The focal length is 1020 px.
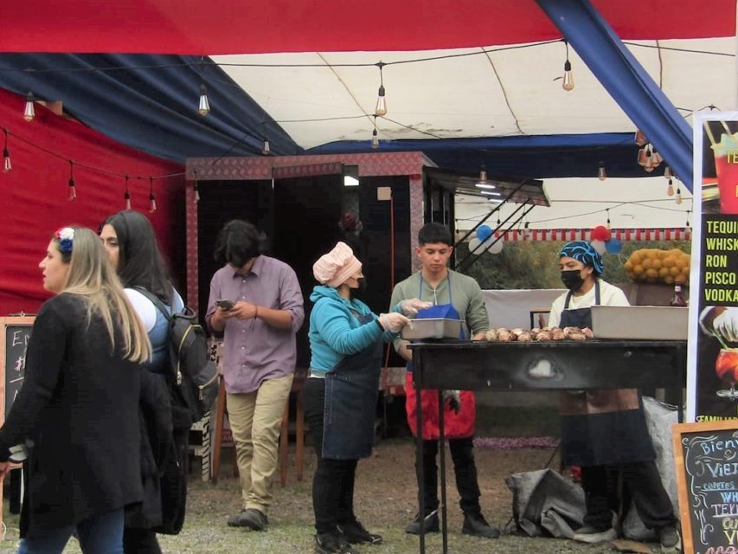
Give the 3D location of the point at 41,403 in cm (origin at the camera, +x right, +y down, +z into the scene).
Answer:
(-94, 36, 288)

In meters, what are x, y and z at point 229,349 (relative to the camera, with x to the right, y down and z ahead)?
(-0.78, 0.40, 5.66)

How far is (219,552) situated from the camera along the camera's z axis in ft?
15.9

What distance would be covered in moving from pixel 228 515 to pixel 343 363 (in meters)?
1.45

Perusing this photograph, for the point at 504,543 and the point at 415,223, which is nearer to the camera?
the point at 504,543

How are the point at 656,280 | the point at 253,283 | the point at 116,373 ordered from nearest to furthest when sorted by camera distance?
the point at 116,373
the point at 253,283
the point at 656,280

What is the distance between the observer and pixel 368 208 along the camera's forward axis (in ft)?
26.3

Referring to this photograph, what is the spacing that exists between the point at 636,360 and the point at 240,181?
4345 millimetres

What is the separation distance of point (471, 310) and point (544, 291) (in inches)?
149

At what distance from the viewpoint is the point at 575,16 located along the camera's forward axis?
4.67 meters

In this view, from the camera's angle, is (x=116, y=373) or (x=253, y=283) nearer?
(x=116, y=373)

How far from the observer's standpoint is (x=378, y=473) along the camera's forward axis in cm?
705

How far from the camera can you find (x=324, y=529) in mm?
4848

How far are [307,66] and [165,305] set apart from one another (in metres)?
4.00

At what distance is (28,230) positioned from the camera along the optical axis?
6527 millimetres

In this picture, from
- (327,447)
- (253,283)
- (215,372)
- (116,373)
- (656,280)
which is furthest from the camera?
(656,280)

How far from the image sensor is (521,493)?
5274 mm

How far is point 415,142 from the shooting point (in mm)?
10284

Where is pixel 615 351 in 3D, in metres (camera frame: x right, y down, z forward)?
(1.02, 0.31, 4.30)

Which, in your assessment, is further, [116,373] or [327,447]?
[327,447]

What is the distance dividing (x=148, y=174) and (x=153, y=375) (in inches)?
198

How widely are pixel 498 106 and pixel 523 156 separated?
195 cm

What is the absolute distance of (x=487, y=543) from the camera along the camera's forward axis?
16.7 ft
